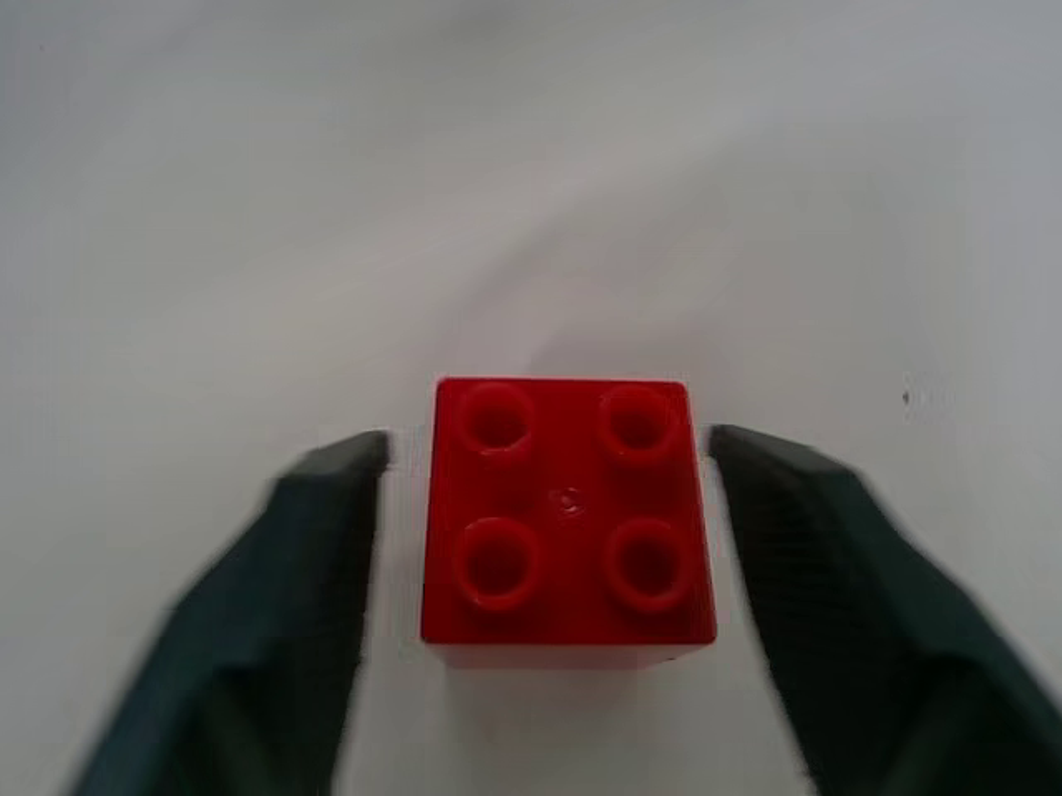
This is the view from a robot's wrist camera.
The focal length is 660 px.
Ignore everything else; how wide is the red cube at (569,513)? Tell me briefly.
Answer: 36 mm, roughly.
